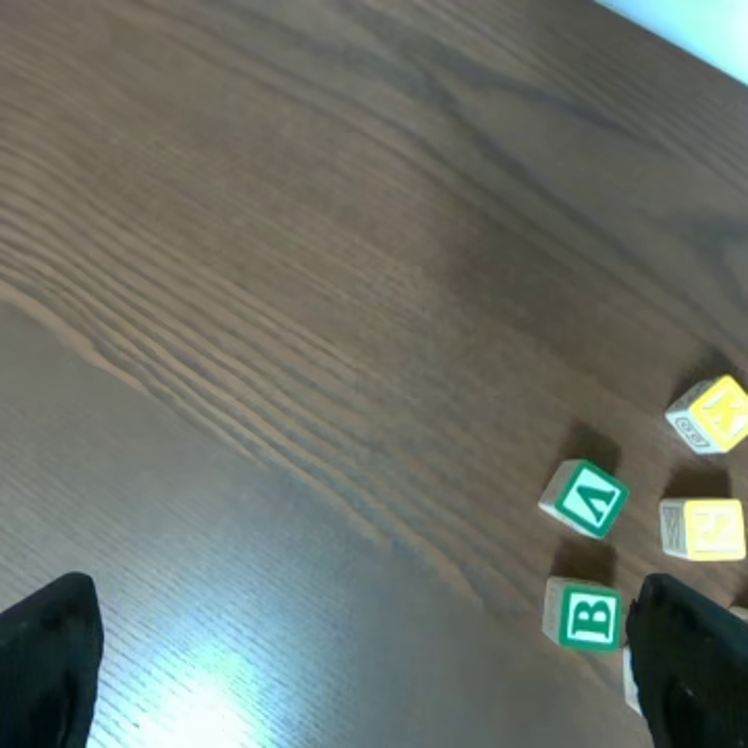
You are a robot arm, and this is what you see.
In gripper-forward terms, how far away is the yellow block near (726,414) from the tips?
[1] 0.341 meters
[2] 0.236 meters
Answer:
2
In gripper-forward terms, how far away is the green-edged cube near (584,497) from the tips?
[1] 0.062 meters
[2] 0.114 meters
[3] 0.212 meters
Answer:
3
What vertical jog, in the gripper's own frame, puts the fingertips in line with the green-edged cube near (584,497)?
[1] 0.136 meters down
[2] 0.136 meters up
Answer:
1
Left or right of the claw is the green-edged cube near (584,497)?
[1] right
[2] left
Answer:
1
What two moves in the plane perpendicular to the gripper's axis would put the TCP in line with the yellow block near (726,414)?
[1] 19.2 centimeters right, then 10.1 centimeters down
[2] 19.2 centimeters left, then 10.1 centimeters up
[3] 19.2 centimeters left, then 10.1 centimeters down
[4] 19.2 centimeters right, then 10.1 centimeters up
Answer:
1
